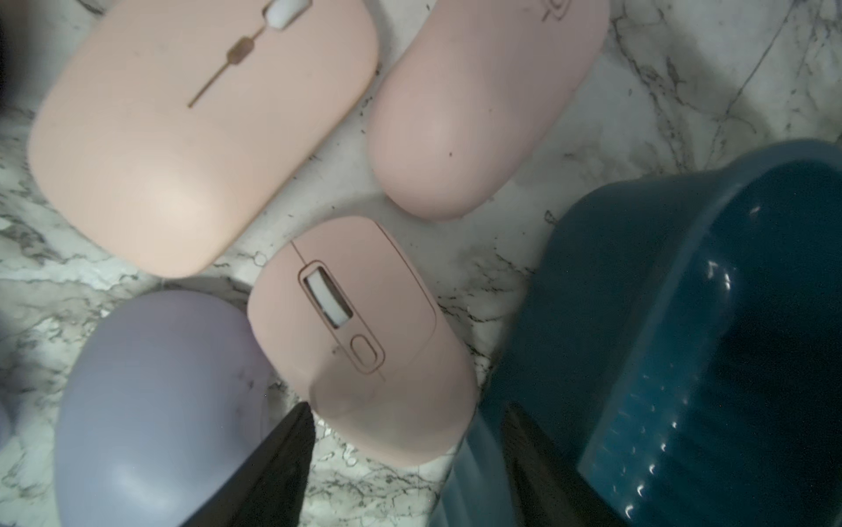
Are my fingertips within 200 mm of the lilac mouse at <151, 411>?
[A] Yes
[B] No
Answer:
A
